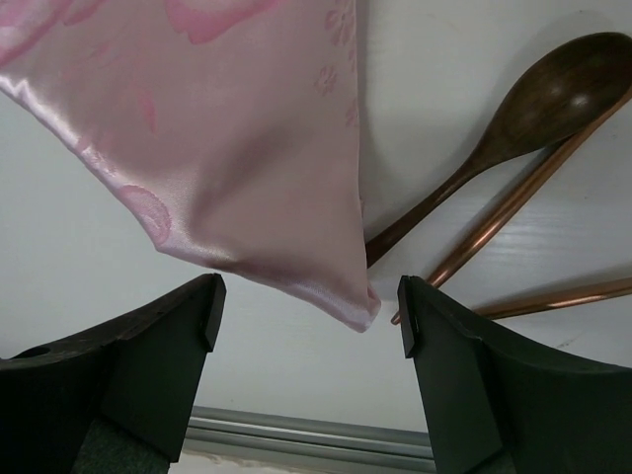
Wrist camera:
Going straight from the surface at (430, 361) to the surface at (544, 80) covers 109 mm.
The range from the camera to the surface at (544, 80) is 140 mm.
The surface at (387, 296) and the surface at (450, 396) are 116 mm apart.
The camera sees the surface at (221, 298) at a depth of 155 mm.
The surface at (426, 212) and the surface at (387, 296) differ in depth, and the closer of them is the surface at (426, 212).
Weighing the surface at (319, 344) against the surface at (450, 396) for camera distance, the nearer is the surface at (450, 396).
